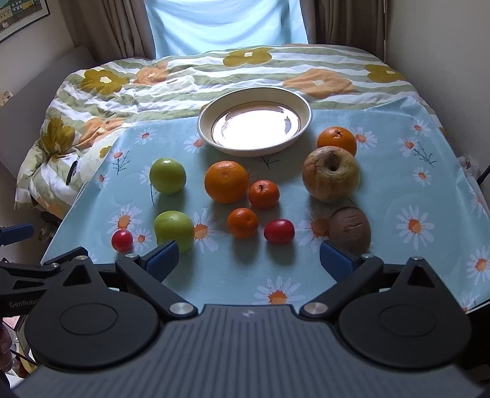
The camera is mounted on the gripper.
Imagine arms parked at each side of the frame. Which arm, left or right, would need to stretch more to reach the green round fruit located at (167,173)?
right
For someone facing the lens head-on, which arm, left or right, would have to reach across their body to touch the blue daisy-print cloth located at (417,199)?
right
Which direction, as seen by the camera, would carry the green round fruit located at (167,173) toward the small red tomato located at (279,231) rather than away from it: right or left?
right
